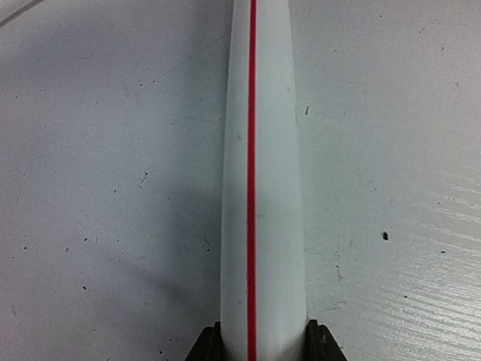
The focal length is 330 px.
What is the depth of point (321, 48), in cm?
13.1
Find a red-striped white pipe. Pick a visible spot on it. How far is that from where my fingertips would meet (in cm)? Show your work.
Where the fingertips would meet: at (270, 338), depth ~ 9.4 cm
Red-striped white pipe: at (262, 258), depth ~ 8.9 cm
Ahead = object depth - fingertip depth = 8.9 - 9.4 = -0.5 cm
Right of the fingertips ~ -0.2 cm
Down from the fingertips ~ -2.8 cm
Straight-line distance = sqrt(ahead**2 + right**2 + down**2) = sqrt((-0.5)**2 + (-0.2)**2 + (-2.8)**2) = 2.9 cm
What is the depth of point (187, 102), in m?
0.138
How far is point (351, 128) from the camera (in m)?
0.115
